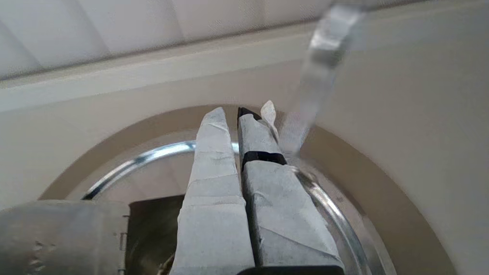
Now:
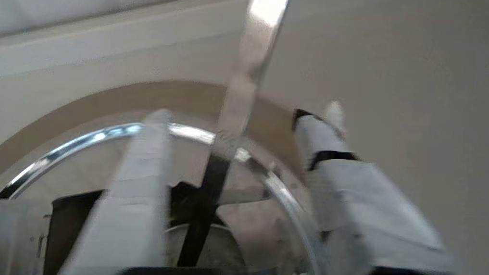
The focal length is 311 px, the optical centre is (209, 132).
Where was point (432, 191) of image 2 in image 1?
[465, 209]
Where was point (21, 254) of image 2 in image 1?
[108, 246]
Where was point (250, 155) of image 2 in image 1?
[298, 170]
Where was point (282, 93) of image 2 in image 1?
[326, 118]
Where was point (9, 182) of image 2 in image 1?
[93, 186]
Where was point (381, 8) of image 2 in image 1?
[416, 44]
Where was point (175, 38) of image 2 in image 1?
[230, 68]
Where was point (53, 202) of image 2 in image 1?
[129, 205]
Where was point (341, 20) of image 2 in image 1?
[379, 55]
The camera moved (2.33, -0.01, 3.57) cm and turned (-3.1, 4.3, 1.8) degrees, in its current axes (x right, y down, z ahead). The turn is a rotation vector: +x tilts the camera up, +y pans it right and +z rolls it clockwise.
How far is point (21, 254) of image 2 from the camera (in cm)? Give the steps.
Match in image 1: (108, 246)
Lens distortion: small
Corrected for the turn = (108, 246) rotated by (3.1, -4.3, -1.8) degrees = (87, 234)
Disparity in x = 87 - 21 = 66 px
Pixels from centre = 87 - 209 = -122 px
Depth = (focal length · move right - pixels from centre · move ahead) / disparity = (311 · 2.33 - (-122) · 3.57) / 66 = (724.63 - (-435.54)) / 66 = 1160.17 / 66 = 17.6 cm
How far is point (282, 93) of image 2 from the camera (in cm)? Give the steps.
Match in image 1: (326, 118)
Lens distortion: small
Corrected for the turn = (326, 118) rotated by (3.1, -4.3, -1.8) degrees = (300, 98)
Disparity in x = 300 - 282 = 18 px
Pixels from centre = 300 - 209 = 91 px
Depth = (focal length · move right - pixels from centre · move ahead) / disparity = (311 · 2.33 - 91 · 3.57) / 18 = (724.63 - 324.87) / 18 = 399.76 / 18 = 22.2 cm
